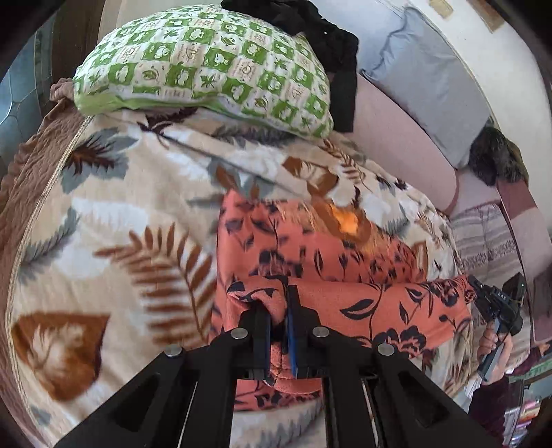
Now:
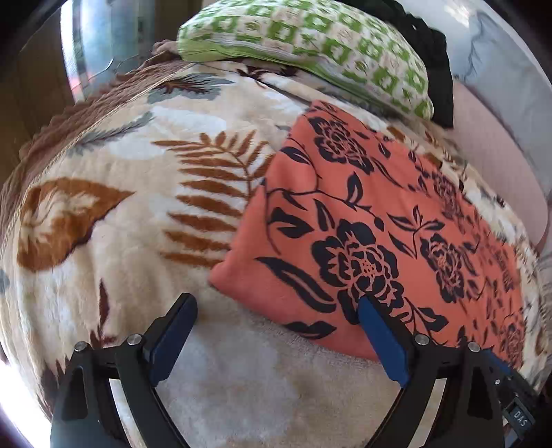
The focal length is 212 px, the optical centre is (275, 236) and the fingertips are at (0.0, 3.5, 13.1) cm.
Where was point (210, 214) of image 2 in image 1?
[174, 316]
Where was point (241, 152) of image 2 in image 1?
[169, 248]
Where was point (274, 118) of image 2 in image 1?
[184, 192]
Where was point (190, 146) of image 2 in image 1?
[127, 252]
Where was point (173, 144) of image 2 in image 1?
[112, 253]
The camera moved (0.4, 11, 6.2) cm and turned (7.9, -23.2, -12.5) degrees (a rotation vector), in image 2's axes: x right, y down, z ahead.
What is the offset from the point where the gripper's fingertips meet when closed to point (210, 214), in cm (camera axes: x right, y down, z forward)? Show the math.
Same point in image 1: (174, 316)
Lens distortion: large, but it has little effect on this depth
With the camera's turn undone = (174, 316) rotated by (-7.9, 23.2, 12.5) degrees = (247, 326)
Shift in y = 326 - 214 = 112 px
Pixels from centre = 326 - 236 = 90 px
Depth = (focal length · move down - pixels from centre · move ahead) / shift = (212 · 11 - 90 · 6.2) / 112 = (2332 - 558) / 112 = 1774 / 112 = 15.8 cm
Right of the camera ≈ -5.0 cm
Down from the camera ≈ -1.7 cm
Offset = (right, down, depth) - fingertips = (-5.0, -1.7, 15.8) - (0.0, 3.5, 13.1) = (-5.0, -5.2, 2.7) cm
Between the fingers? no
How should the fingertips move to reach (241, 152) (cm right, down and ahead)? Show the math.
Same point in image 1: (169, 248)
Lens distortion: small
With the camera's turn undone = (169, 248) rotated by (-7.9, 23.2, 12.5) degrees = (258, 263)
Shift in y = 263 - 152 = 111 px
Pixels from centre = 263 - 236 = 27 px
Depth = (focal length · move down - pixels from centre · move ahead) / shift = (212 · 11 - 27 · 6.2) / 111 = (2332 - 167.4) / 111 = 2164.6 / 111 = 19.5 cm
Right of the camera ≈ -3.3 cm
Down from the camera ≈ -8.3 cm
Offset = (right, down, depth) - fingertips = (-3.3, -8.3, 19.5) - (0.0, 3.5, 13.1) = (-3.3, -11.8, 6.4) cm
Between the fingers? no
